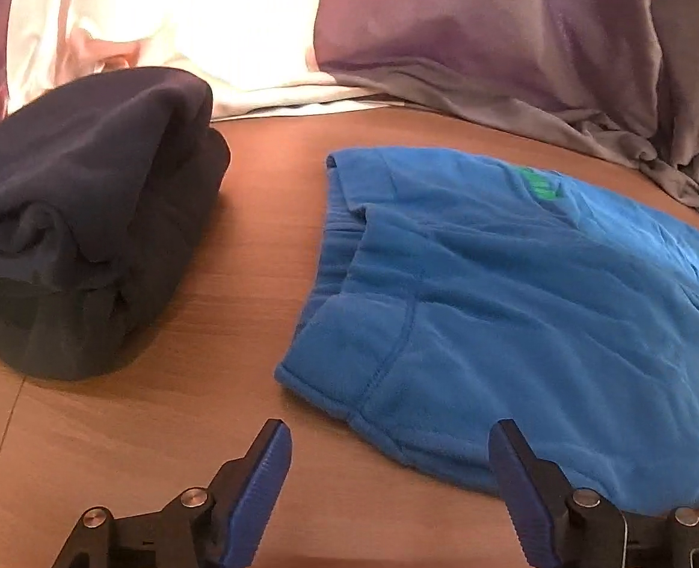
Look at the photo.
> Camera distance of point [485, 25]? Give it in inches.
~13 inches.
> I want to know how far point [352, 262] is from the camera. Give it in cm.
~20 centimeters.
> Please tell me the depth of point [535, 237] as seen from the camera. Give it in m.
~0.23 meters.
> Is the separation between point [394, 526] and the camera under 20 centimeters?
Yes.
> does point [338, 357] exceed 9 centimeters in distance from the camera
Yes.
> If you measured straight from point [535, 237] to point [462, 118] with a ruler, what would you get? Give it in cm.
~28 centimeters.
